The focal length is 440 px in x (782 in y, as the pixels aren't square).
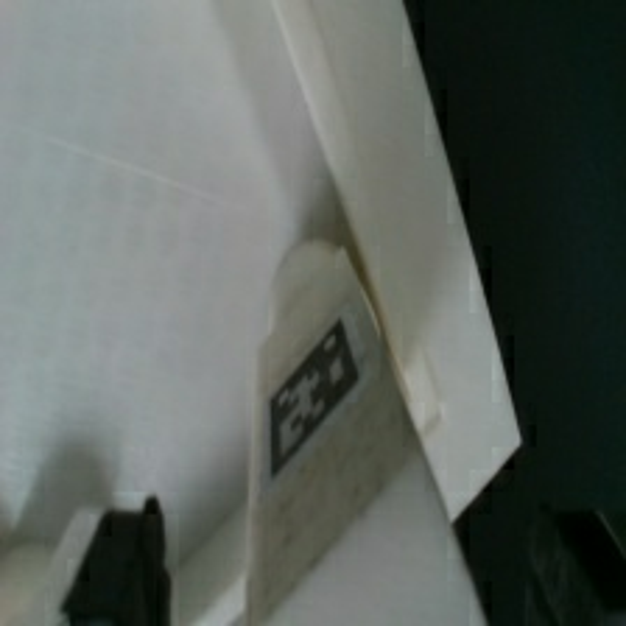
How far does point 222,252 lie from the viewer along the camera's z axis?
0.142 m

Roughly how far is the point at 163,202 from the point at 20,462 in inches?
2.74

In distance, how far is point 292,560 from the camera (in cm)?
7.0

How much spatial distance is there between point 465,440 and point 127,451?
0.364ft

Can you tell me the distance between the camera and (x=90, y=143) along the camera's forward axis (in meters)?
0.132

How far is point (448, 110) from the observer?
14.5 cm

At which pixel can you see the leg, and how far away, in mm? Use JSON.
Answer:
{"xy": [325, 392], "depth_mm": 91}

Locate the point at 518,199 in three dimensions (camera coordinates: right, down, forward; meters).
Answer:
(0.070, -0.021, 0.154)

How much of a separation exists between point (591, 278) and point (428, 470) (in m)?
0.130

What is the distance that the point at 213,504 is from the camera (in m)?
0.157

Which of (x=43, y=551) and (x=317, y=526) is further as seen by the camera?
(x=43, y=551)

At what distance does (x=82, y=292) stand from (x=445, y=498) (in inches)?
4.72

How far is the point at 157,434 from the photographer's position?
0.150 meters

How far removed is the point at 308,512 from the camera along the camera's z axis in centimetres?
7.4

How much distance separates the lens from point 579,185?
15.6 centimetres

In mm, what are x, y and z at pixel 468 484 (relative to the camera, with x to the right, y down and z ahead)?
(47, 31, 139)

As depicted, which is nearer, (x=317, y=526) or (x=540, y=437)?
(x=317, y=526)

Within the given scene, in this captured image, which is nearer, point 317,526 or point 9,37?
point 317,526
